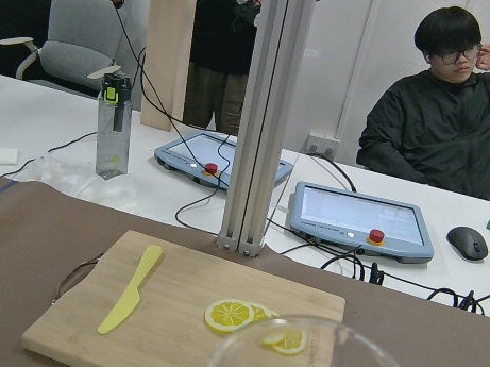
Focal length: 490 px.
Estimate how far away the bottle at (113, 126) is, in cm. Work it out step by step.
True size ≈ 6.5 cm
Edge pixels: (98, 126), (130, 127)
Size in the image = √((130 − 98)² + (127 − 126)²) = 32 px
Depth = focal length × true size / size in the image = 490 × 6.5 / 32 = 99.5 cm
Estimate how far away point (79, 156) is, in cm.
117.2
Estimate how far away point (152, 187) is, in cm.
110.2
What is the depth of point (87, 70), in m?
2.391
